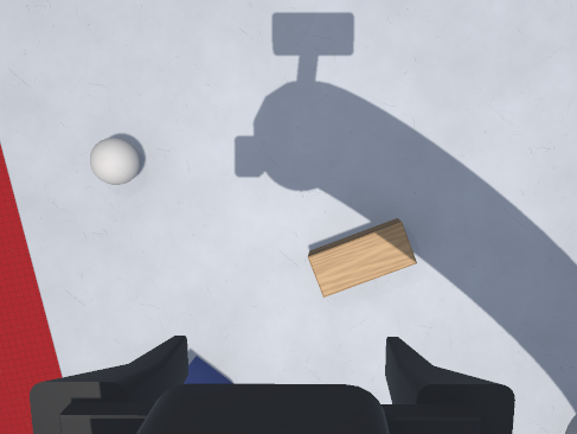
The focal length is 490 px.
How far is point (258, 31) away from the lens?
0.452m

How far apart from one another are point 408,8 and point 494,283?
26.8cm

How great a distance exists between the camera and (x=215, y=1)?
453 millimetres

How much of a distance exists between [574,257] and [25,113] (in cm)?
53.7

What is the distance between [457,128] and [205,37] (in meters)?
0.247

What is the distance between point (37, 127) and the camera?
48.1 centimetres

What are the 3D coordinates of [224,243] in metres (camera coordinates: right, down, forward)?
(-0.061, 0.026, 0.477)

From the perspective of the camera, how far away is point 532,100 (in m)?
0.436

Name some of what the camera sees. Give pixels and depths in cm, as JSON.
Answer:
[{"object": "ball", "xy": [115, 160], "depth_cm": 43.5}, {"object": "block", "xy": [361, 257], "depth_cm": 43.2}]

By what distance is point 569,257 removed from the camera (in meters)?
0.448

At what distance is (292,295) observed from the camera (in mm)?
476

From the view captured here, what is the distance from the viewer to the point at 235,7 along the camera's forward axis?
45.2cm

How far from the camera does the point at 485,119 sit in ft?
1.449

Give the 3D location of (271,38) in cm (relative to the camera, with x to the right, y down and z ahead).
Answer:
(-1.4, -16.3, 45.2)
